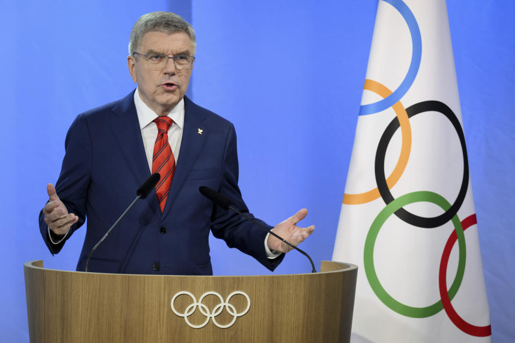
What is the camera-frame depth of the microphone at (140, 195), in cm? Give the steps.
Opposite edges: (159, 174), (84, 267)
True span parallel to the image plane ~ 27.2 cm
Span in pixels = sqrt((159 - 84)**2 + (267 - 174)**2) = 119 px
Focal length ~ 3360 px
Depth = focal length * true span / span in pixels = 3360 * 27.2 / 119 = 768.0 cm
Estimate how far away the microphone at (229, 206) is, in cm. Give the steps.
Opposite edges: (200, 186), (315, 268)
True span parallel to the image plane ~ 32.3 cm
Span in pixels = sqrt((315 - 200)**2 + (268 - 186)**2) = 141 px
Depth = focal length * true span / span in pixels = 3360 * 32.3 / 141 = 769.7 cm
